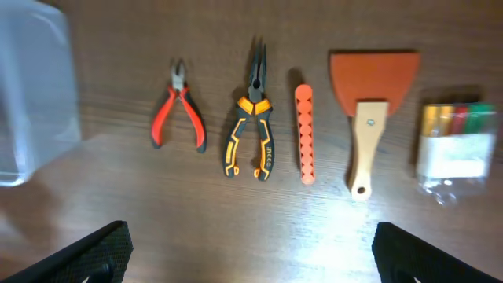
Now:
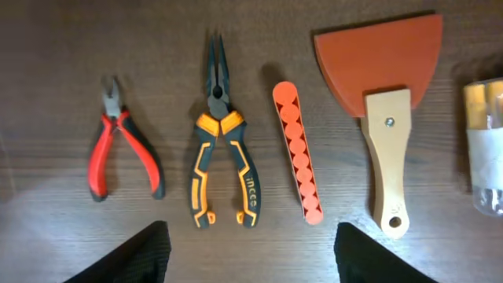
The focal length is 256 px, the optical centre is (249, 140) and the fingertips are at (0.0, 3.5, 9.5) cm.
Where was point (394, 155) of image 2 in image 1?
[369, 145]
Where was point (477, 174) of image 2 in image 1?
[420, 165]
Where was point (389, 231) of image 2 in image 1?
[356, 196]
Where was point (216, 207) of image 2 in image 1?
[239, 164]
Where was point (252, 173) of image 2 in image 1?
[271, 143]
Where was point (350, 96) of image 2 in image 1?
[348, 100]
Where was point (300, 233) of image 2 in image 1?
[295, 190]
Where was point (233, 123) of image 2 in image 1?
[264, 108]
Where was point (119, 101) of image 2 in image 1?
[183, 78]
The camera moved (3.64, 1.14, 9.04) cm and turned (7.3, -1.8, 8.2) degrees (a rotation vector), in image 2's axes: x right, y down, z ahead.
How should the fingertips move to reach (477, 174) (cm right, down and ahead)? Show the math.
In image 1: (420, 165)
Lens distortion: small
Without the rotation = (420, 165) rotated by (-7.3, 1.8, -8.2) degrees = (439, 173)
Shift in x = 439 - 477 = -38 px
Pixels from centre = 439 - 249 = 190 px
Depth = (focal length * move right - pixels from centre * move ahead) / shift = (256 * 3.64 - 190 * 9.04) / (-38) = (931.84 - 1717.6) / (-38) = -785.76 / (-38) = 20.7 cm
Right of the camera ≈ 18.7 cm
Down from the camera ≈ 2.7 cm
From the fingertips = (right, down, depth) - fingertips = (18.7, 2.7, 20.7) - (0.0, 3.5, 9.5) = (18.7, -0.8, 11.2) cm
Between the fingers? no
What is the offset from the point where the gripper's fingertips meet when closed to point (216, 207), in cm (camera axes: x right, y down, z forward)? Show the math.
In image 1: (239, 164)
Lens distortion: small
Without the rotation = (239, 164) rotated by (-7.3, 1.8, -8.2) degrees = (253, 198)
Shift in x = 253 - 216 = 37 px
Pixels from centre = 253 - 249 = 4 px
Depth = (focal length * move right - pixels from centre * move ahead) / shift = (256 * 3.64 - 4 * 9.04) / 37 = (931.84 - 36.16) / 37 = 895.68 / 37 = 24.2 cm
Right of the camera = (x - centre x) * depth / focal length = (216 - 249) * 24.2 / 256 = -3.1 cm
Down from the camera = (y - centre y) * depth / focal length = (207 - 140) * 24.2 / 256 = 6.3 cm
From the fingertips = (right, down, depth) - fingertips = (-3.1, 6.3, 24.2) - (0.0, 3.5, 9.5) = (-3.1, 2.8, 14.7) cm
Between the fingers? no
